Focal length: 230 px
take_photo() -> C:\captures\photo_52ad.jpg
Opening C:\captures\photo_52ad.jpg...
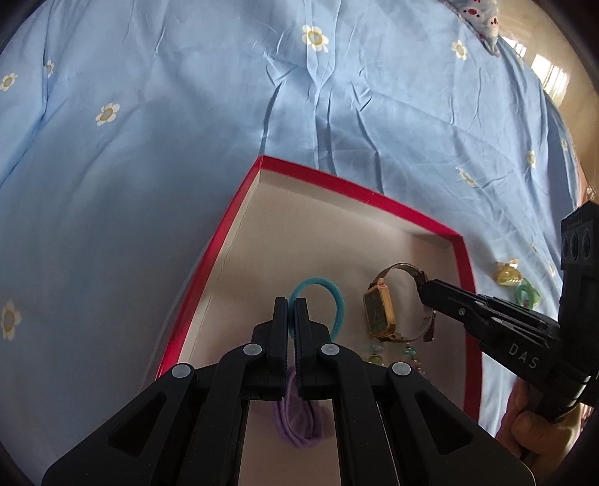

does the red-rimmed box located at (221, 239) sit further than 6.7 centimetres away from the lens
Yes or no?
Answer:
Yes
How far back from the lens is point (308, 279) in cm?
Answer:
About 14.7 centimetres
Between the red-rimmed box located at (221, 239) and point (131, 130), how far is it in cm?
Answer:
About 23.5 centimetres
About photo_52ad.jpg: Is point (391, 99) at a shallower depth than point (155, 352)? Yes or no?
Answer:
No
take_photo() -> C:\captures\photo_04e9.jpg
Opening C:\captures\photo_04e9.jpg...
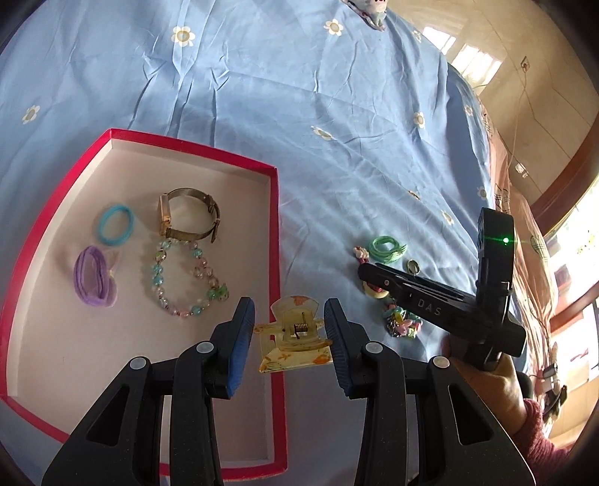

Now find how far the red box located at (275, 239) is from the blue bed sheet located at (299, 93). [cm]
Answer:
About 35.4 centimetres
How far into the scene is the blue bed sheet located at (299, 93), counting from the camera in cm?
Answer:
About 38.5 centimetres
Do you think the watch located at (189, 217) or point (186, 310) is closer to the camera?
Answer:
Point (186, 310)
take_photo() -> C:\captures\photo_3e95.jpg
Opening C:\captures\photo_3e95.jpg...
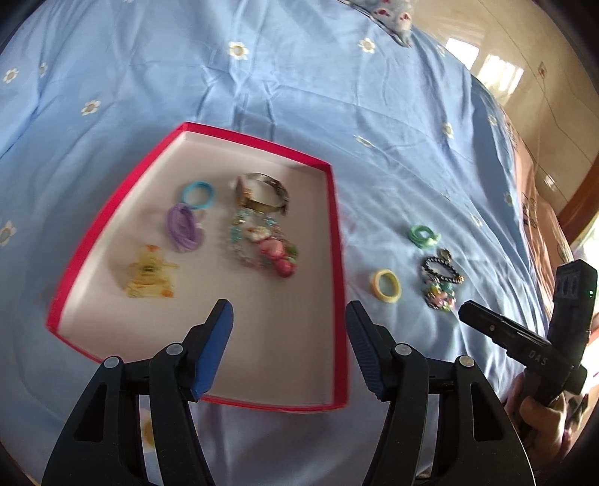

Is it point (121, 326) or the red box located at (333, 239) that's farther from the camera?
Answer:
The red box located at (333, 239)
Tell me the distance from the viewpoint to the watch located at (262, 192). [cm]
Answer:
About 25.3 centimetres
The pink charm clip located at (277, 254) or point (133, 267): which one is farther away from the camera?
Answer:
The pink charm clip located at (277, 254)
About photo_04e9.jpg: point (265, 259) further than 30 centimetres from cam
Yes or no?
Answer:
No
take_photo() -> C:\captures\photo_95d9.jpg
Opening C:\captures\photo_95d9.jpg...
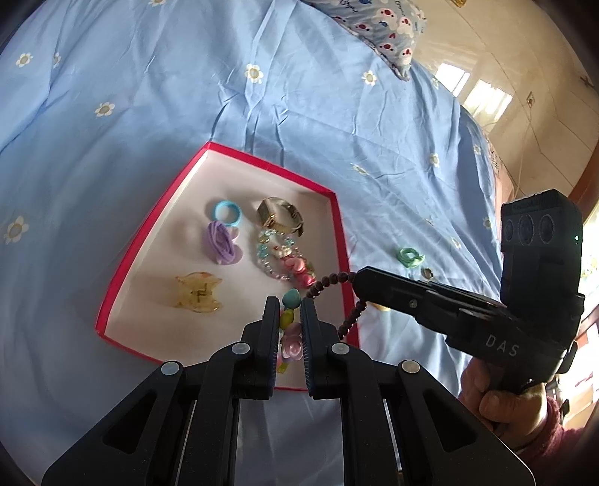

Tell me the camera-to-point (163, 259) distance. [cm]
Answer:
About 19.0 centimetres
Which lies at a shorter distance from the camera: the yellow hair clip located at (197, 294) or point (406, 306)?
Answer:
Point (406, 306)
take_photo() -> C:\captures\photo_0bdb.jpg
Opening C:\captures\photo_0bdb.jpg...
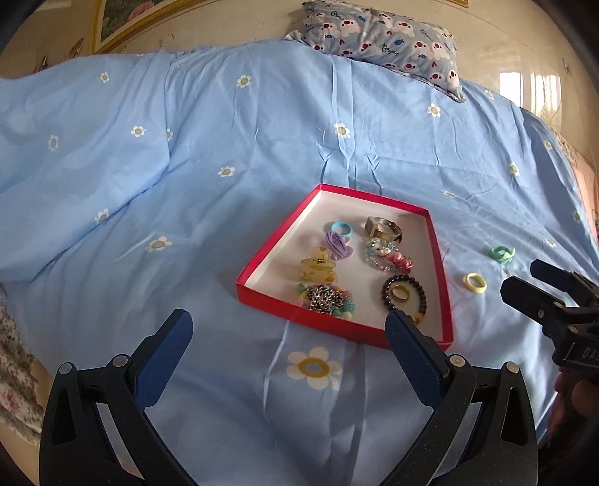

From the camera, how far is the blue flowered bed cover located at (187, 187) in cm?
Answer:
About 53.9 centimetres
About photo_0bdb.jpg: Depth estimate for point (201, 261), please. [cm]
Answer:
About 30.7 centimetres
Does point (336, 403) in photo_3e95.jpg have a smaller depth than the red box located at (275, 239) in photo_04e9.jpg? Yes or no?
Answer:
Yes
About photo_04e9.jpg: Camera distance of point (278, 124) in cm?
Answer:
About 34.2 centimetres
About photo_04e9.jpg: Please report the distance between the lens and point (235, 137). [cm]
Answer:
About 28.4 centimetres
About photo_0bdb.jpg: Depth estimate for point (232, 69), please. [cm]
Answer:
About 54.1 centimetres
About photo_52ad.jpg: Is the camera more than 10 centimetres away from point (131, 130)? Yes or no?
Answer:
Yes
